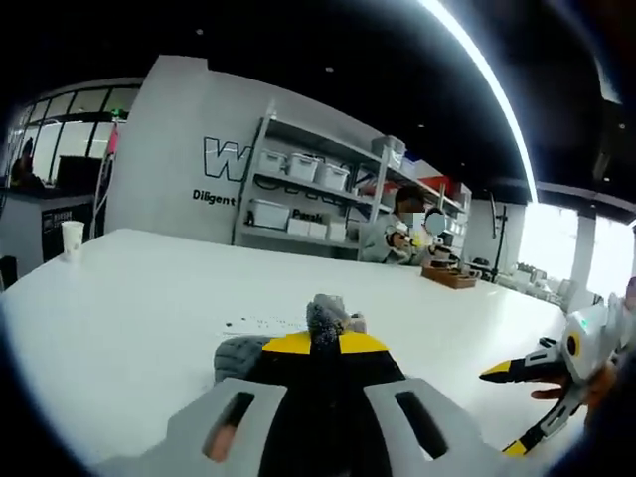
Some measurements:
Is the wooden tray at column 449, row 278 nearer than 200 cm to the camera or not?
Answer: Yes
How far into the scene is point column 217, row 120, counting from the camera? Reply in plain English.
Answer: Somewhere near 202 cm.
How far back from the lens is point column 164, row 144? Reply in plain English.
Answer: Around 172 cm.
Estimate the real-world distance between point column 436, row 98 and the wooden tray at column 449, row 278. Reply in plain English.
Answer: Just about 251 cm.
I'm wondering how far point column 217, row 120 is from point column 355, row 245. Reply in plain English.
Answer: That's roughly 230 cm.
